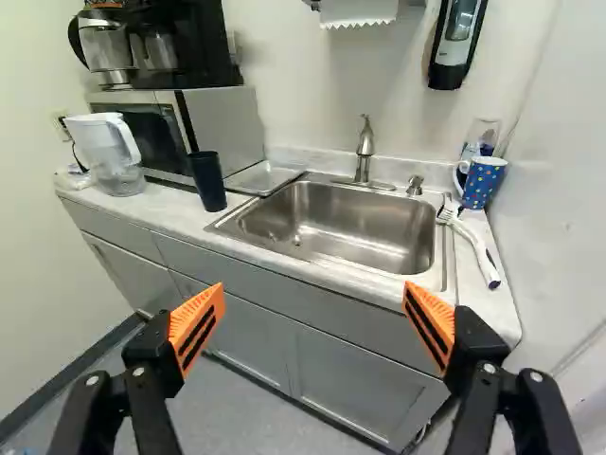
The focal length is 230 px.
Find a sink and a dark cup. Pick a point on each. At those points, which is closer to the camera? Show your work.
Sink: at (340, 223), depth ≈ 90.0 cm
Dark cup: at (208, 180), depth ≈ 63.0 cm
Comparison: 63.0 < 90.0
Answer: dark cup
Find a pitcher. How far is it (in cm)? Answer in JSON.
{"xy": [112, 156], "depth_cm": 71.2}
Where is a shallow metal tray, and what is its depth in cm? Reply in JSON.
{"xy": [249, 183], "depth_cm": 87.3}
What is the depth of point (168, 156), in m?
0.767
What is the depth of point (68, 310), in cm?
100.0
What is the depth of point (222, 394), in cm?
97.7
